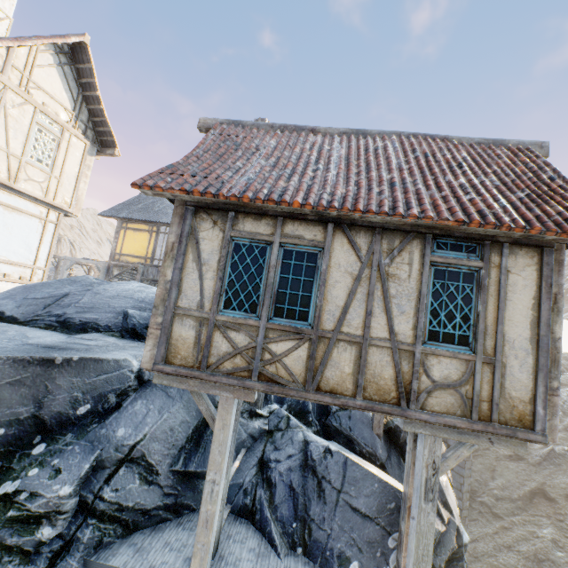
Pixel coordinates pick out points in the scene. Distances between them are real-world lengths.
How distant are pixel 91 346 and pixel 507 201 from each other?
25.8ft

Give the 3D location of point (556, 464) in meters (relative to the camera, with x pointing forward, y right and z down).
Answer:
(17.75, 17.00, 11.29)

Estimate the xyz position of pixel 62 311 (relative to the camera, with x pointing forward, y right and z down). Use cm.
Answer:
(668, -521, 66)

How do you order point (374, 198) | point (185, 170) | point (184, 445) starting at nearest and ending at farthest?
point (374, 198)
point (185, 170)
point (184, 445)

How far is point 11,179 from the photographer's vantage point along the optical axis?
907 cm

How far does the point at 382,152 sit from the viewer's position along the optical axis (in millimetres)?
6293

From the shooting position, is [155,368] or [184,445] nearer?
[155,368]

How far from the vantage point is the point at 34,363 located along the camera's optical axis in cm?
458

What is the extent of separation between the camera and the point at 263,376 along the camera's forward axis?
14.9ft

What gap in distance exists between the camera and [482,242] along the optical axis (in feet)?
14.8

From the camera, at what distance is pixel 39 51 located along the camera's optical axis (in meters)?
9.47

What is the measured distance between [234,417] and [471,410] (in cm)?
371

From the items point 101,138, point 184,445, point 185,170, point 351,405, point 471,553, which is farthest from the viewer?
point 471,553

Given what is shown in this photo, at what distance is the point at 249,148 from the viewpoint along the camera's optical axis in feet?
20.7

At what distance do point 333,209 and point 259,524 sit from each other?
6288 mm

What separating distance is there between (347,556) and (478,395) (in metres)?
3.70

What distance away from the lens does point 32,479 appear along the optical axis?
438cm

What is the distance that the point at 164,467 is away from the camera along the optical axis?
5453 millimetres

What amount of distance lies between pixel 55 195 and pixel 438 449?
44.9ft

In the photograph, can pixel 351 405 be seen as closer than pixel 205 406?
Yes

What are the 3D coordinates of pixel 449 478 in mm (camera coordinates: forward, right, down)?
(8852, 5159, 6072)

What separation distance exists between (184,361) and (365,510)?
4.39 meters

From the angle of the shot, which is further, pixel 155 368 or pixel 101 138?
pixel 101 138
